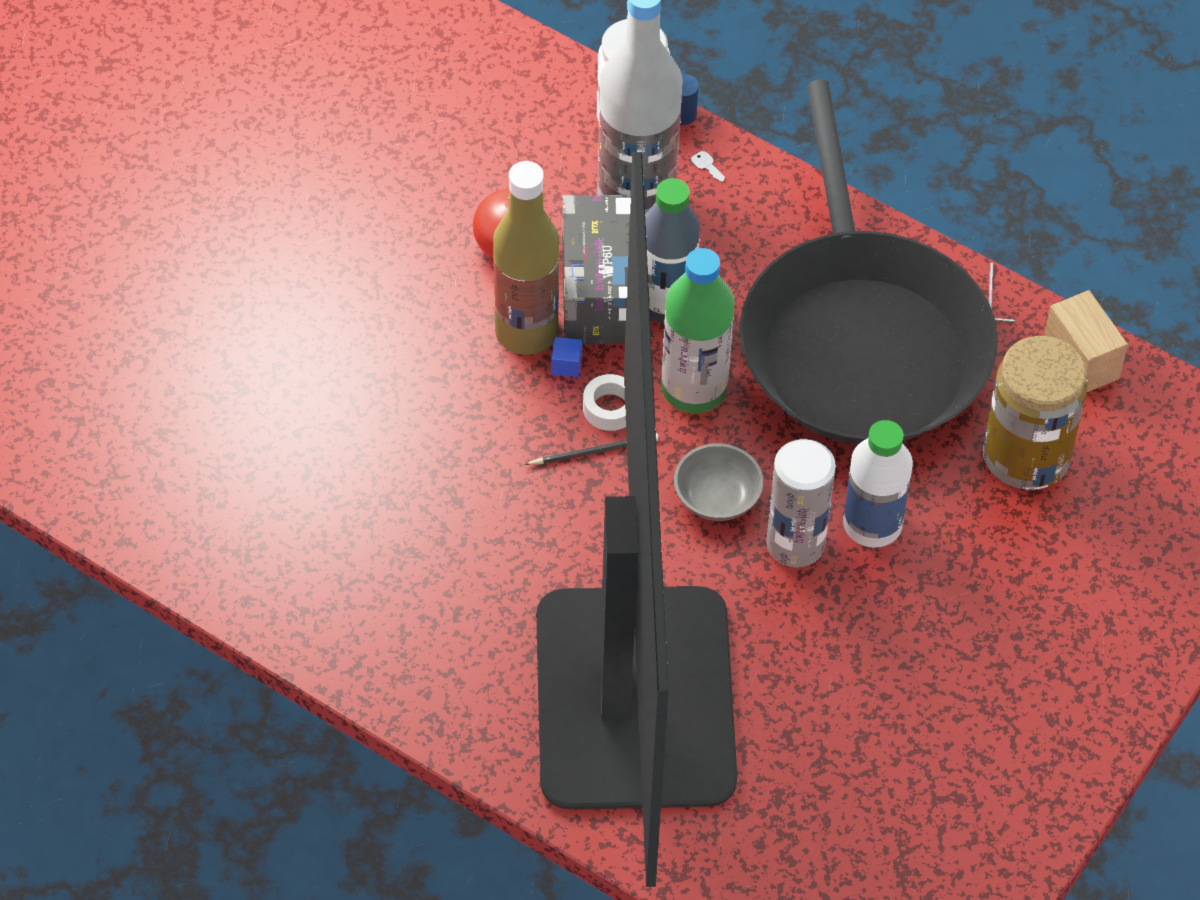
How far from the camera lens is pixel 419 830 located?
3821 millimetres

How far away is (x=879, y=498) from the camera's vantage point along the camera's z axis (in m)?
3.020

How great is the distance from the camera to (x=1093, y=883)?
12.459 feet

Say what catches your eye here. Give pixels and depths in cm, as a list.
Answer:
- box (595, 267): 316.9 cm
- pan (865, 321): 322.4 cm

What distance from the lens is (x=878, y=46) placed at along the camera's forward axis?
4.484 m

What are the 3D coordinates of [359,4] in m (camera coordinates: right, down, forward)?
(-0.243, -0.449, 3.443)

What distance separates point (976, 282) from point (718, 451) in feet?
1.078

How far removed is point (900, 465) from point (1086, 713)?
0.271 m

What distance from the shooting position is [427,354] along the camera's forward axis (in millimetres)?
3200

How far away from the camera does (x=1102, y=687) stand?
3008mm

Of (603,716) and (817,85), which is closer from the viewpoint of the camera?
(603,716)

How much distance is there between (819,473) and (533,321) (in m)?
0.345

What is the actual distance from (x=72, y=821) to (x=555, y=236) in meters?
1.095

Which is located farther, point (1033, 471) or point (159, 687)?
point (159, 687)

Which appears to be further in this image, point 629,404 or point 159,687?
point 159,687

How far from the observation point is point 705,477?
3122 mm

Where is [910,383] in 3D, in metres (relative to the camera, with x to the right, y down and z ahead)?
(0.290, -0.062, 3.185)

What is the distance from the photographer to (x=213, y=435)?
3.144 metres
